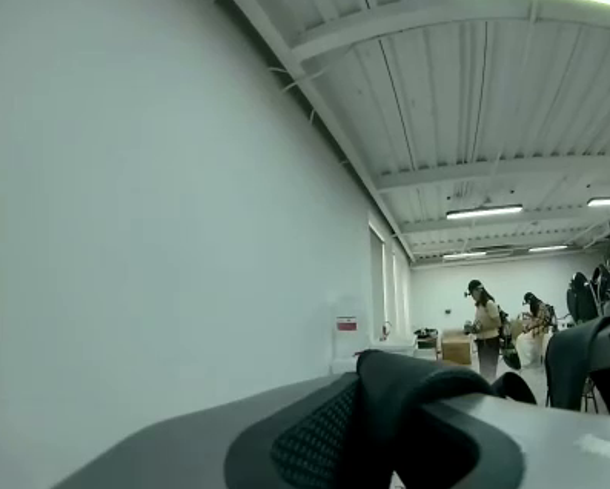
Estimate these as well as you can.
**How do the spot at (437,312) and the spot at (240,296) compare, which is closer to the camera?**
the spot at (240,296)

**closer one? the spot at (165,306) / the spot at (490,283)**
the spot at (165,306)

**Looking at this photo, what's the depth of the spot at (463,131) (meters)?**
1.92 m

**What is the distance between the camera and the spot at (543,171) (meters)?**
1.81 m

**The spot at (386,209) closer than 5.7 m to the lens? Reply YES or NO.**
YES

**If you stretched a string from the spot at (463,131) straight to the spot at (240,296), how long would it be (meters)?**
2.51 m

